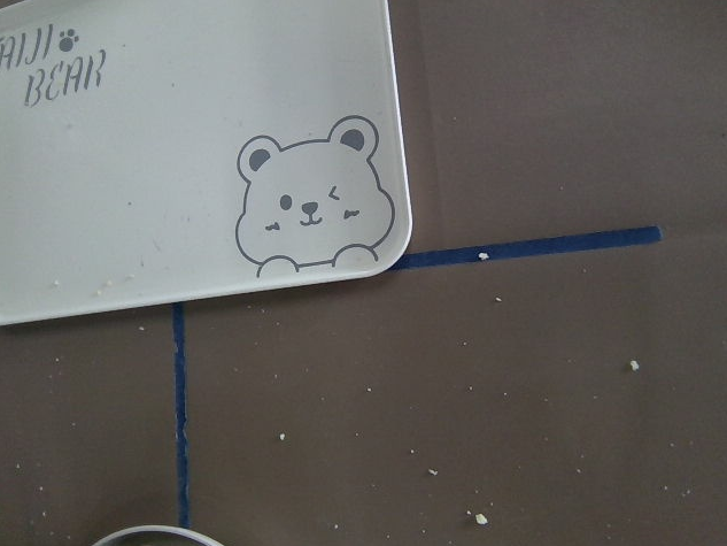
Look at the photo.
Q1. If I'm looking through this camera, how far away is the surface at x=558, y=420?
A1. approximately 12.3 in

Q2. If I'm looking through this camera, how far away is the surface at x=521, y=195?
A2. approximately 12.9 in

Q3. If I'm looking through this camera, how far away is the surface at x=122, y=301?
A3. approximately 15.8 in

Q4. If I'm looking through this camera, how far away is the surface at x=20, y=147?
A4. approximately 17.5 in

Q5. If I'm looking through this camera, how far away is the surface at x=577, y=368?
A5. approximately 12.3 in

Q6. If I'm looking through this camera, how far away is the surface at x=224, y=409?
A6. approximately 14.7 in

